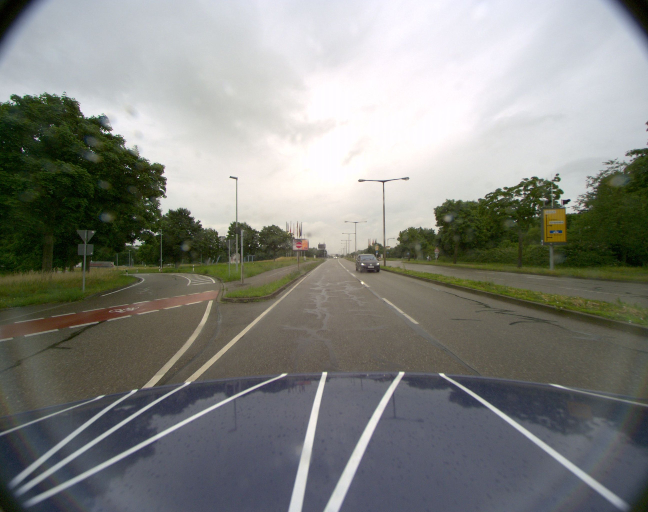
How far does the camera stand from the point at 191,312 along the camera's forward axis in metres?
7.41

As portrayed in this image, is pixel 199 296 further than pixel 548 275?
No

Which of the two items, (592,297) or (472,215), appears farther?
(472,215)

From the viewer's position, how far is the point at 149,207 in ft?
83.2

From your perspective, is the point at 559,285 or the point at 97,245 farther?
the point at 97,245

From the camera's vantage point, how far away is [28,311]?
8735 mm

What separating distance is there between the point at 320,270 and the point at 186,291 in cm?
1504

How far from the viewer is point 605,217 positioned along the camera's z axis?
911 inches

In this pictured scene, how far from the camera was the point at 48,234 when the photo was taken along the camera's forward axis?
13.9m

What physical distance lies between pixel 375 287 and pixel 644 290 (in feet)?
39.3

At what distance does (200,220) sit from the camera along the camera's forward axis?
57868 millimetres

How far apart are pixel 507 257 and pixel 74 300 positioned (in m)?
43.1

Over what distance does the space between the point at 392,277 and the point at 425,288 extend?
16.8 feet

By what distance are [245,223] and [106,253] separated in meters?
46.0

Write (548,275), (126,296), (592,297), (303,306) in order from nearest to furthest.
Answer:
(303,306)
(592,297)
(126,296)
(548,275)

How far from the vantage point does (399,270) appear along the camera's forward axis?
19.2m

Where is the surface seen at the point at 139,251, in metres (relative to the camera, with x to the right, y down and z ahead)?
(-60.91, -2.19, 74.47)

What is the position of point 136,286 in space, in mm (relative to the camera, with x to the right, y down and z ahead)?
(-14196, 2114, 17137)

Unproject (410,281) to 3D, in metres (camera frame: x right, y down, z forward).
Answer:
(5.19, 1.37, 13.85)

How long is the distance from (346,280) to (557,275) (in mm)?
16823

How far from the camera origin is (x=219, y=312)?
716 centimetres

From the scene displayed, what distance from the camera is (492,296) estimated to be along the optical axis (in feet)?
25.3

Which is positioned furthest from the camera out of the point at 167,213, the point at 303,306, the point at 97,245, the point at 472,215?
the point at 167,213
